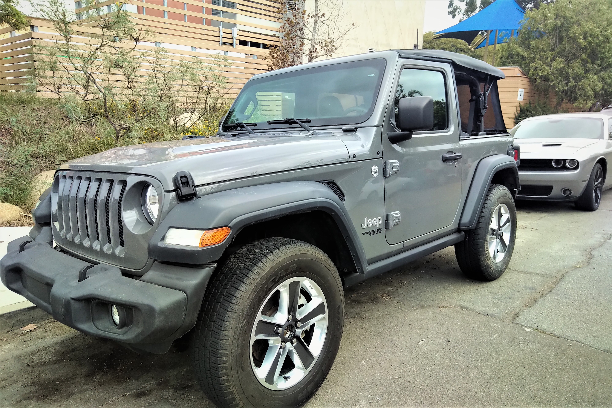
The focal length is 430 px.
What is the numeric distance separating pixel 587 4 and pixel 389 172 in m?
20.9

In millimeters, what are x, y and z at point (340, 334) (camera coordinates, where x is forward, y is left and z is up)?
(2523, -204, -761)

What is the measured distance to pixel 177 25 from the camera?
10422 mm

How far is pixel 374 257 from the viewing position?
2.91m

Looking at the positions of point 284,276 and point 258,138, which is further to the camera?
point 258,138

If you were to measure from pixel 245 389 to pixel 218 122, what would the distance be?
671cm

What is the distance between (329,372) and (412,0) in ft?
59.2

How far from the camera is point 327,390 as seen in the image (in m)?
2.54

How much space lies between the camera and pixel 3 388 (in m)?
2.58

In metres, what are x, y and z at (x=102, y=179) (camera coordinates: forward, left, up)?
(2.28, 1.07, 0.13)

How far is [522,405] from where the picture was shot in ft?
7.73

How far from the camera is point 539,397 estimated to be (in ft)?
7.97

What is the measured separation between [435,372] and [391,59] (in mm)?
2162

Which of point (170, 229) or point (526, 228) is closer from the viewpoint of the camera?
point (170, 229)

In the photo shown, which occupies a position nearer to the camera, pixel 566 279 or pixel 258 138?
pixel 258 138

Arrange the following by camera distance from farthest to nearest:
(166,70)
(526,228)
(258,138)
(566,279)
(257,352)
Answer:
(166,70)
(526,228)
(566,279)
(258,138)
(257,352)

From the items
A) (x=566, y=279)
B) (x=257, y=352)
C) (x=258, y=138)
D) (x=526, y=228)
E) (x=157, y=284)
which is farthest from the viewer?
(x=526, y=228)

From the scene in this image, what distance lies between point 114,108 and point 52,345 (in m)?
5.08

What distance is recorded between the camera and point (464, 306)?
366 centimetres

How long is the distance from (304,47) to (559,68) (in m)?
12.3

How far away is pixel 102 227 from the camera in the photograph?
7.27 ft

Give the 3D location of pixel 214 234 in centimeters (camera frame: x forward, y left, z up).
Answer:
(191, 41, -13)

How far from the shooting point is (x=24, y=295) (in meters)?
2.41
